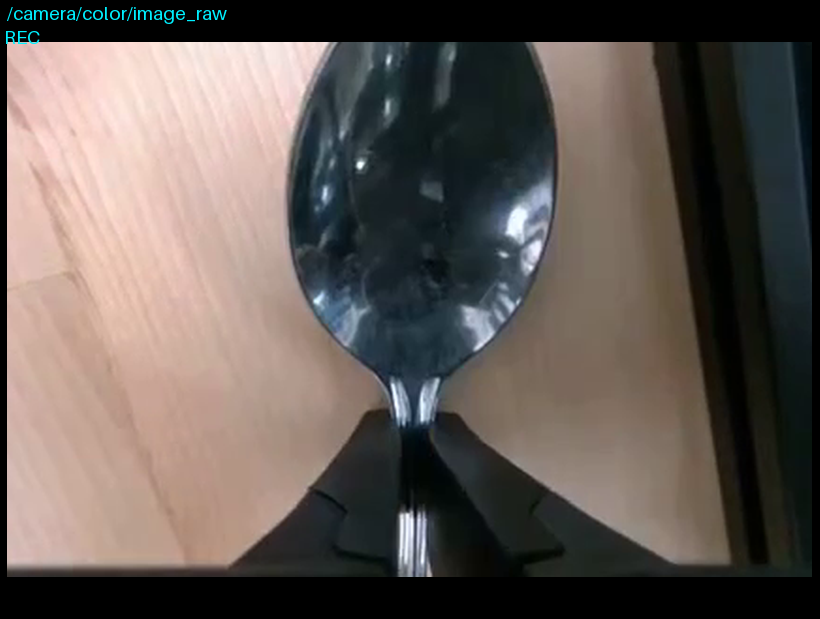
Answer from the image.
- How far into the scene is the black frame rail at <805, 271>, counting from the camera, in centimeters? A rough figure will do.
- I'd estimate 8 cm.
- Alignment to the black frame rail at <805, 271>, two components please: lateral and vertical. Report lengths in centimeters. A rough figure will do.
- Move 5 cm right and 4 cm up to align with the black frame rail at <805, 271>.
